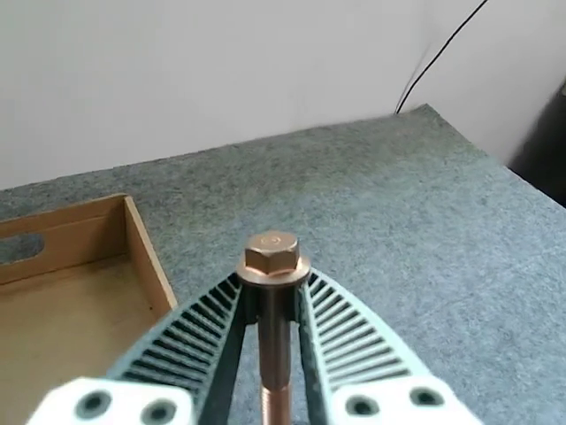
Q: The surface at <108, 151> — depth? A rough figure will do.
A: 42 centimeters
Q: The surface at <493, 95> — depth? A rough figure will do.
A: 82 centimeters
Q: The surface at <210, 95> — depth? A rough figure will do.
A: 45 centimeters
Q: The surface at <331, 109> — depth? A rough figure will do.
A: 58 centimeters
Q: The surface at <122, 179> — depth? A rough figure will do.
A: 42 centimeters
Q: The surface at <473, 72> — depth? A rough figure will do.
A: 73 centimeters
